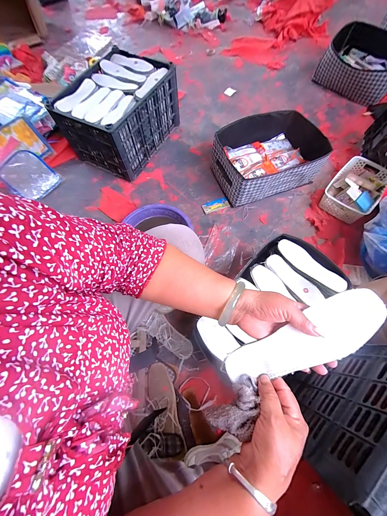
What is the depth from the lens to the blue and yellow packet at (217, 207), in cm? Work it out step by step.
Opposite edges: (202, 210), (228, 201)
True size across the line of sight ≈ 12.4 cm
Size in pixels = √((228 − 202)² + (210 − 201)²) = 28 px
Focal length ≈ 210 px
Distance = focal length × true size ÷ size in pixels = 210 × 12.4 ÷ 28 = 93.0 cm
